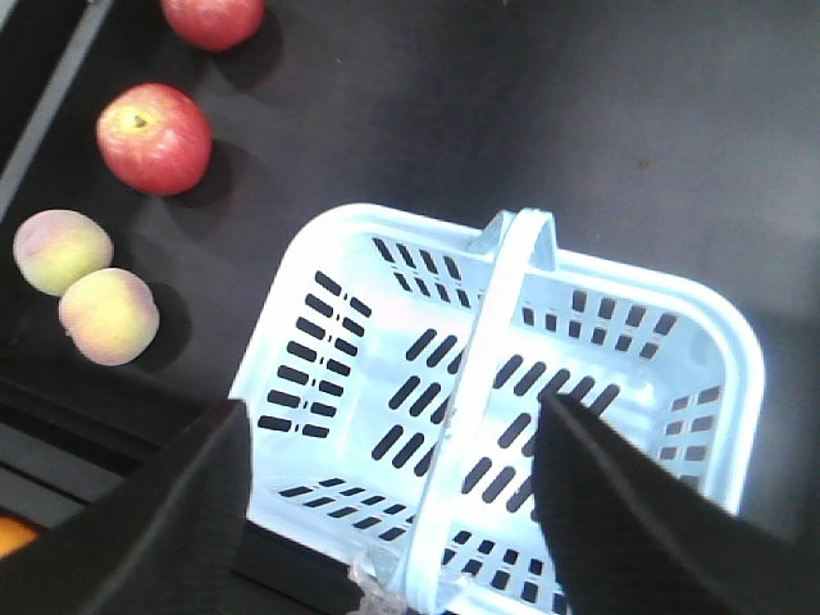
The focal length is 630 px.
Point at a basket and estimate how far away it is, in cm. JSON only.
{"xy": [411, 336], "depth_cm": 51.0}
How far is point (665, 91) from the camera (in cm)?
51.9
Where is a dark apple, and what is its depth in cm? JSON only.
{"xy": [155, 140], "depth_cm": 54.5}
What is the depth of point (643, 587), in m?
0.077
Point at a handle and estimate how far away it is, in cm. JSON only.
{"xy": [528, 237], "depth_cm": 26.0}
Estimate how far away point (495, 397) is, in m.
0.479
